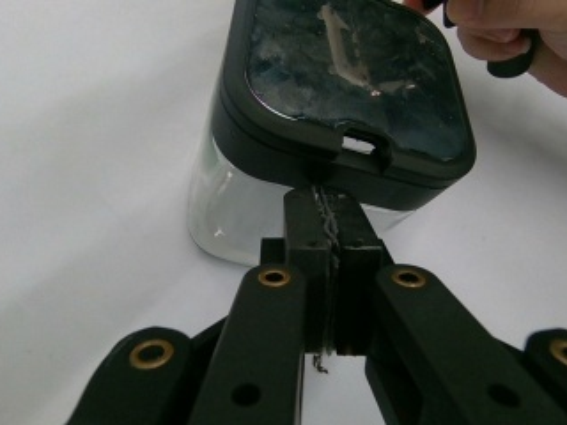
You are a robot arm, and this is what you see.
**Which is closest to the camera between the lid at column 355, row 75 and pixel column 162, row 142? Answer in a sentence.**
Of the two, the lid at column 355, row 75 and pixel column 162, row 142, the one nearest the camera is the lid at column 355, row 75.

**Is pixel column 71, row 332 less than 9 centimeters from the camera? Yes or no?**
No.

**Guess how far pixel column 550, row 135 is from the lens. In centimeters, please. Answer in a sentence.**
Pixel column 550, row 135 has a depth from the camera of 29.6 centimeters.

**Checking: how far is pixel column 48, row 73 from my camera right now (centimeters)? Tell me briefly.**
Pixel column 48, row 73 sits 17.9 centimeters from the camera.

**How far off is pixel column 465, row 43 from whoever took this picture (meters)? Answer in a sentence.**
In this image, the depth of pixel column 465, row 43 is roughly 0.219 meters.

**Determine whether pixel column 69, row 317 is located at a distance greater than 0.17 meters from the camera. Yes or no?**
No.

